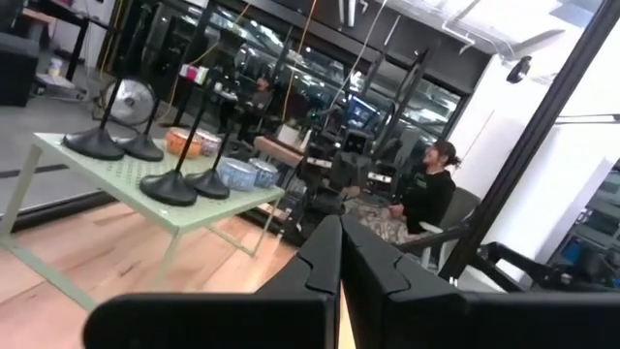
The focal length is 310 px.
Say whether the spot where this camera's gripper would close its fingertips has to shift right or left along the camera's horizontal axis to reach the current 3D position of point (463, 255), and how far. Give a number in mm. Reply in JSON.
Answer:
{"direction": "right", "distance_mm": 364}

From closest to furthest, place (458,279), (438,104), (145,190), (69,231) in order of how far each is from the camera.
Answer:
(145,190) → (69,231) → (458,279) → (438,104)

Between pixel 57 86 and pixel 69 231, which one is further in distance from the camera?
pixel 57 86

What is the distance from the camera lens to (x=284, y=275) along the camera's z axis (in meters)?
0.07

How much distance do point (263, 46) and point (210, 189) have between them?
4.21m

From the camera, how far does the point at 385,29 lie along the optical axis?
424.4cm

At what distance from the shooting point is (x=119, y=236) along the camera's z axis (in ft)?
1.85

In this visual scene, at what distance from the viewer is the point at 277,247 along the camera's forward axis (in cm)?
81.3

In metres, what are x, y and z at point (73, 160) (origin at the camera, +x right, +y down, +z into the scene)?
(-0.305, -0.022, 0.397)

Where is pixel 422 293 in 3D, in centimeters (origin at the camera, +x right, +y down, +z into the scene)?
(2.0, 2.1, 5.7)

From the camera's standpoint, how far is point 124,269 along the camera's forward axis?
1.618 feet

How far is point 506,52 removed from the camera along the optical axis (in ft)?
13.00

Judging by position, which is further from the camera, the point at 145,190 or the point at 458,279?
the point at 458,279

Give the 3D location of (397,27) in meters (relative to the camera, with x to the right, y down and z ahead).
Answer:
(1.158, -2.033, 4.227)

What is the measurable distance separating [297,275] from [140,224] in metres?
0.67

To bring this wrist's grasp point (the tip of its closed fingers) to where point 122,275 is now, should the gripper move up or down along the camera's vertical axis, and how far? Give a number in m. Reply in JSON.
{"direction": "down", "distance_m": 0.132}

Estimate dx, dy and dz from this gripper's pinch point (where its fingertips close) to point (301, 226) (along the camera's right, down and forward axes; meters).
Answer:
(-0.036, 0.104, 0.685)

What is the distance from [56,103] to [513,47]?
5310mm

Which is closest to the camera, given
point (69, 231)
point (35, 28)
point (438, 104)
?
point (69, 231)

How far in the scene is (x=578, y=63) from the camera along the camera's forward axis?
22.39 inches

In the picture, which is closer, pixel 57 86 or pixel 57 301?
pixel 57 301

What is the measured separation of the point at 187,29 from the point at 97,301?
15.385ft

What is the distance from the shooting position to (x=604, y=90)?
323.2cm

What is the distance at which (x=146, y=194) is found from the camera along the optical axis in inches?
14.85

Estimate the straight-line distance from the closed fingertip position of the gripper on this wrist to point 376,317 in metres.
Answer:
0.04

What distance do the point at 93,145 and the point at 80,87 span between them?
4131 mm

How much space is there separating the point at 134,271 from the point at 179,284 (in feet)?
0.24
